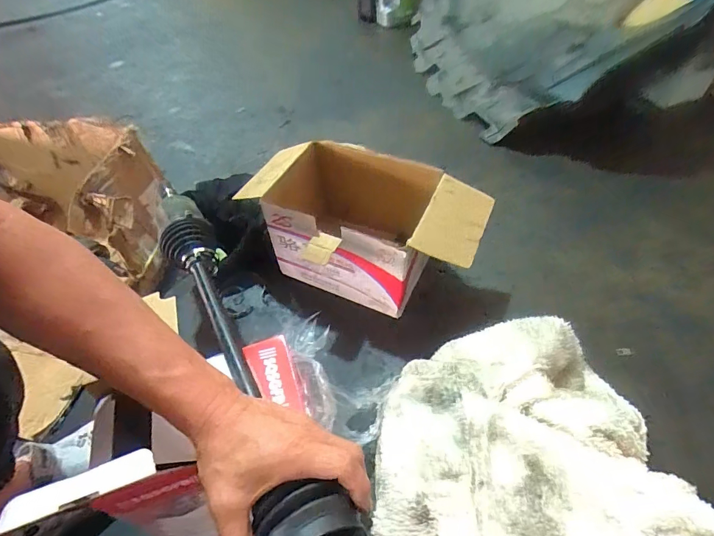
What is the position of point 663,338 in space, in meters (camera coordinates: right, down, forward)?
(0.526, 0.122, 0.675)

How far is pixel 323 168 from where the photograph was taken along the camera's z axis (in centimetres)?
82.9

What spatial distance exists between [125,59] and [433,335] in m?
1.894

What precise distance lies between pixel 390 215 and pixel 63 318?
0.654 meters

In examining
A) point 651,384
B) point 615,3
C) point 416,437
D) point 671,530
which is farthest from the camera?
point 615,3

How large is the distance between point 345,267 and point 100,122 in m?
0.608

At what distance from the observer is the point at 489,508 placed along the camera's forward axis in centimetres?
37.6

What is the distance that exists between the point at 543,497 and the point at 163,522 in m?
0.407

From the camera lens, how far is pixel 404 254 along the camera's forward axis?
0.584 meters

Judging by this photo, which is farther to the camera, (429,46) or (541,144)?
(429,46)

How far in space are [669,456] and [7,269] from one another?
2.577 feet

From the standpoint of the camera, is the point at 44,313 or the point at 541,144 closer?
the point at 44,313

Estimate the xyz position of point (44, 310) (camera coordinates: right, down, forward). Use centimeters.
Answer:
(-24.4, 3.3, 30.8)

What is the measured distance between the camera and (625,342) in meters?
0.670

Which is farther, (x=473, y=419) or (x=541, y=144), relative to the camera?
(x=541, y=144)

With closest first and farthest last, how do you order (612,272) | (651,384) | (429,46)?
(651,384) → (612,272) → (429,46)

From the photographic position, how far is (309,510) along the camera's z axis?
0.296 metres

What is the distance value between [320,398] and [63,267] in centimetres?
29.0

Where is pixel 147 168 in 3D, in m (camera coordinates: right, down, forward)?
(-0.423, -0.201, 0.794)

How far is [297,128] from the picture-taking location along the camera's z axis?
1.246 metres

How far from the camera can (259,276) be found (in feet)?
2.707

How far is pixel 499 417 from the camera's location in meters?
0.433

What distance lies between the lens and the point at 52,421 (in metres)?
0.650
